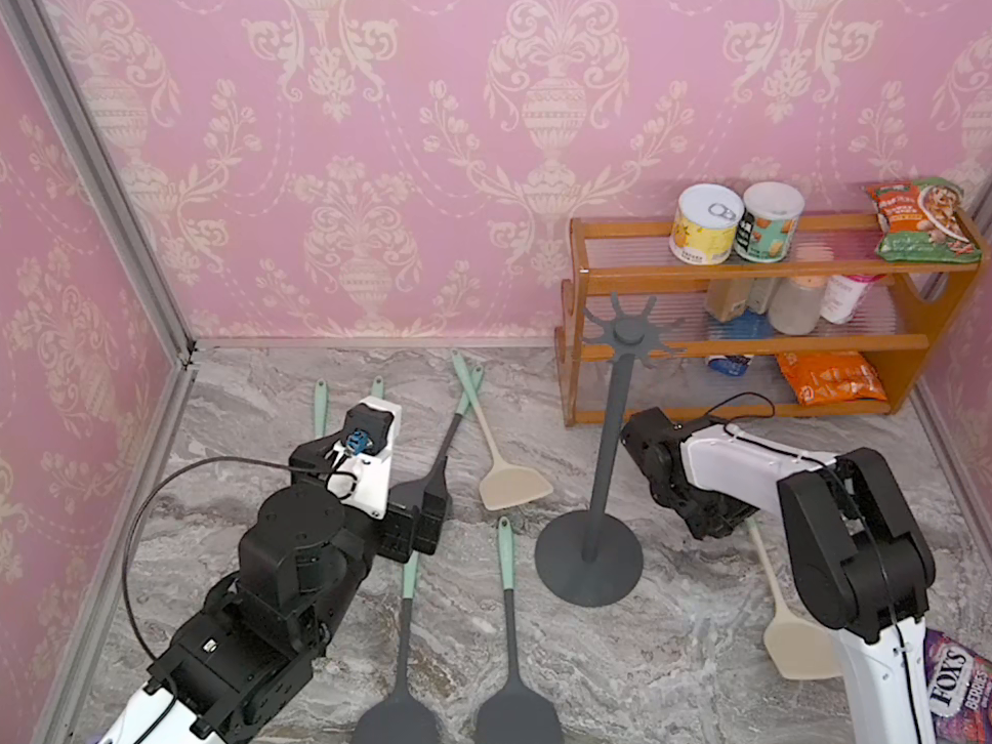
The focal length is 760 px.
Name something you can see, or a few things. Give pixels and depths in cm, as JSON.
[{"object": "mint grey ladle", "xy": [399, 730], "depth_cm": 85.5}, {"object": "mint grey solid spatula", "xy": [522, 718], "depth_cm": 83.5}, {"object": "white pink bottle", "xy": [844, 291], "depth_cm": 98.5}, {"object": "pink lid white jar", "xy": [796, 304], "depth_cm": 101.0}, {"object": "yellow pineapple can", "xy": [703, 233], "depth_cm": 87.7}]
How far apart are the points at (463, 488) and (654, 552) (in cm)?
27.1
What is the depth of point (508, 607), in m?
0.939
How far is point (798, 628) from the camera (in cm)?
92.1
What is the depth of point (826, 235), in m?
0.992
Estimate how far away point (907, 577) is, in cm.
60.5
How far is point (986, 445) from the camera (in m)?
1.093
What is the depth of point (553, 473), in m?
1.068
